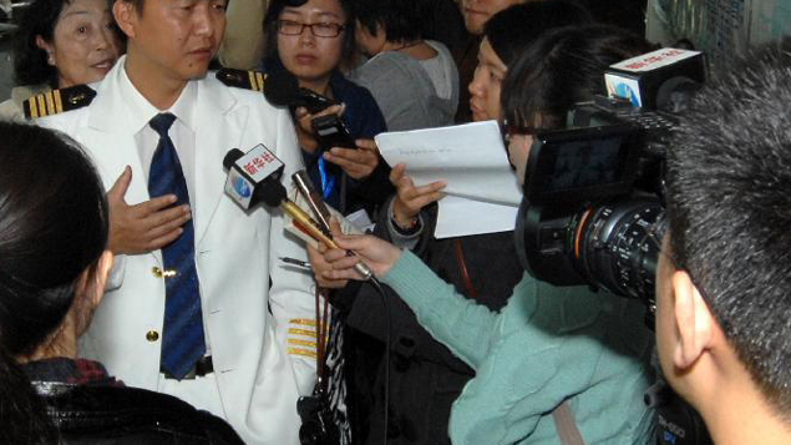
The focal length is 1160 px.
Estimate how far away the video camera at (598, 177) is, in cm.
123.3
